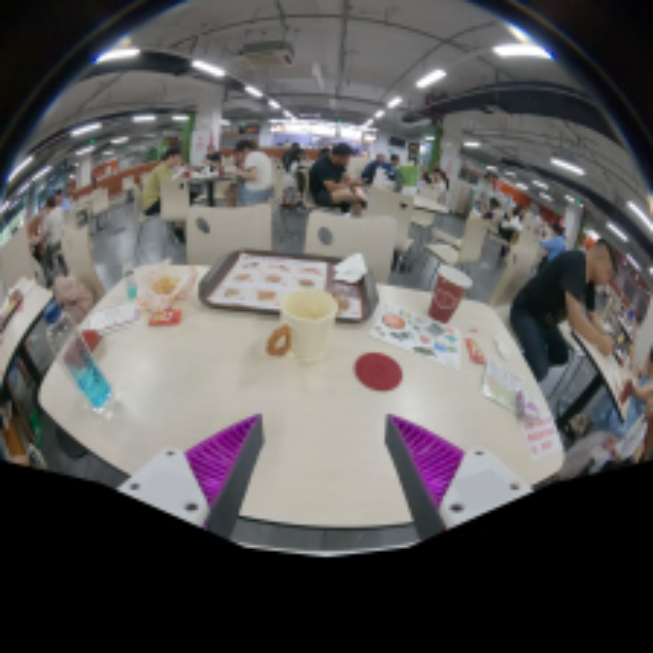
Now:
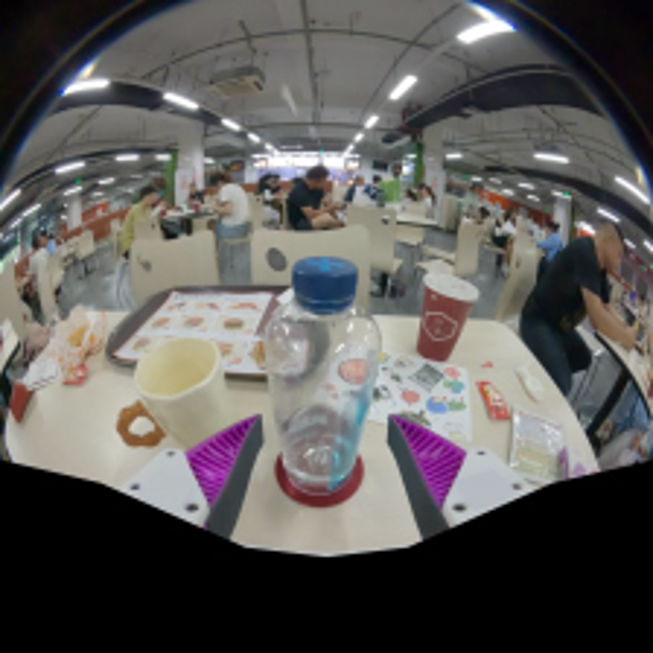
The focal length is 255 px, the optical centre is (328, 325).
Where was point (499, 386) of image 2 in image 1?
[480, 344]
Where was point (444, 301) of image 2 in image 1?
[450, 285]
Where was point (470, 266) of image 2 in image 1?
[474, 255]
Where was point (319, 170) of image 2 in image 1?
[343, 147]
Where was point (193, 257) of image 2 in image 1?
[252, 225]
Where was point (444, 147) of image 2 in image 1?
[463, 134]
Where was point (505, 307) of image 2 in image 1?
[499, 295]
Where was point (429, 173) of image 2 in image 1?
[445, 157]
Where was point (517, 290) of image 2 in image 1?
[512, 282]
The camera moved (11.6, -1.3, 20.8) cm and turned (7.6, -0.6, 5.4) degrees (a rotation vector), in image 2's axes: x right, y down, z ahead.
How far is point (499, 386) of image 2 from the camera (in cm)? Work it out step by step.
Same point in image 1: (480, 344)
Lens distortion: too large to triangulate
Estimated depth ≈ 33.4 cm
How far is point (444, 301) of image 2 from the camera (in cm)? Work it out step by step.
Same point in image 1: (450, 285)
Lens distortion: too large to triangulate
Estimated depth ≈ 32.7 cm
